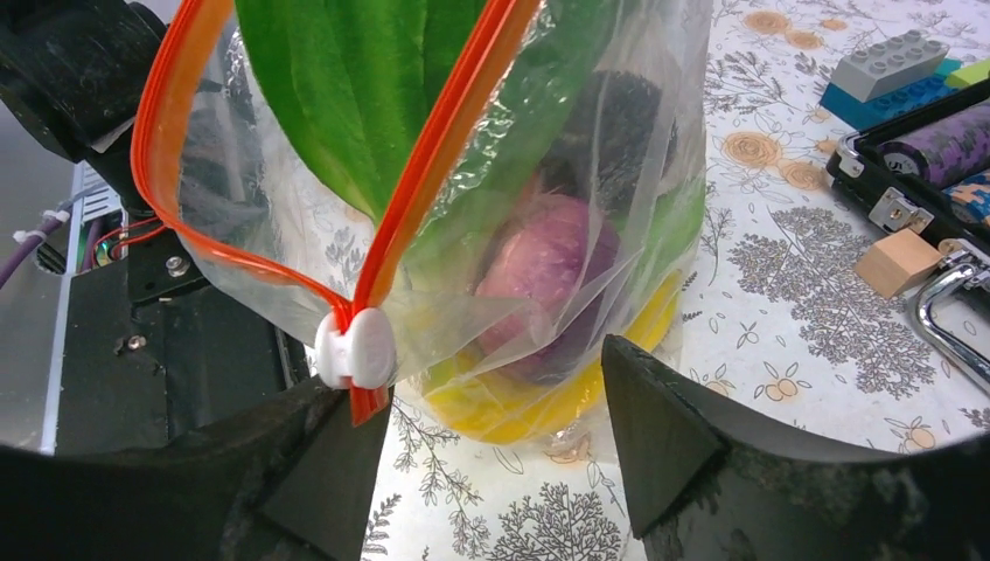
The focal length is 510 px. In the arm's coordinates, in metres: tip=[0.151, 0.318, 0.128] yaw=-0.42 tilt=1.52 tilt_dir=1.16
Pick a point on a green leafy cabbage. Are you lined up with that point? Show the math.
Green leafy cabbage: pixel (350, 82)
Spot straight below the gripper: (497, 348)
Error right in the image ≈ -0.026 m
Error up in the image ≈ 0.029 m
Image right, in the arm's axes = (cos(yaw), sin(yaw)) = (cos(-0.42), sin(-0.42)) = (0.913, -0.408)
Image up, in the arm's axes = (-sin(yaw), cos(yaw)) = (0.408, 0.913)
Move = error right × image right + error up × image up = -0.026 × (0.913, -0.408) + 0.029 × (0.408, 0.913) = (-0.012, 0.037) m
New position = tip + move = (0.151, 0.318) + (-0.012, 0.037) = (0.139, 0.355) m
Length of the move = √((-0.012)² + 0.037²) = 0.039 m
Lined up (within 0.02 m)? 0.039 ≥ 0.02, so no
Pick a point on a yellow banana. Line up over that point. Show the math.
Yellow banana: pixel (548, 409)
Spot straight below the gripper: (497, 348)
Error right in the image ≈ 0.013 m
Error up in the image ≈ 0.007 m (measured parallel to the ground, though from here the point appears below the landing spot)
Image right, in the arm's axes = (cos(yaw), sin(yaw)) = (cos(-0.42), sin(-0.42)) = (0.913, -0.408)
Image up, in the arm's axes = (-sin(yaw), cos(yaw)) = (0.408, 0.913)
Move = error right × image right + error up × image up = 0.013 × (0.913, -0.408) + 0.007 × (0.408, 0.913) = (0.015, 0.001) m
New position = tip + move = (0.151, 0.318) + (0.015, 0.001) = (0.166, 0.319) m
Length of the move = √(0.015² + 0.001²) = 0.015 m
Lined up already (within 0.02 m)? 0.015 < 0.02, so yes
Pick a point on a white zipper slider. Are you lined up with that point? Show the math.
White zipper slider: pixel (356, 348)
Spot straight below the gripper: (497, 348)
Error right in the image ≈ -0.021 m
Error up in the image ≈ -0.028 m
Image right, in the arm's axes = (cos(yaw), sin(yaw)) = (cos(-0.42), sin(-0.42)) = (0.913, -0.408)
Image up, in the arm's axes = (-sin(yaw), cos(yaw)) = (0.408, 0.913)
Move = error right × image right + error up × image up = -0.021 × (0.913, -0.408) + (-0.028) × (0.408, 0.913) = (-0.031, -0.017) m
New position = tip + move = (0.151, 0.318) + (-0.031, -0.017) = (0.120, 0.301) m
Length of the move = √((-0.031)² + (-0.017)²) = 0.035 m
Lined up (within 0.02 m)? 0.035 ≥ 0.02, so no
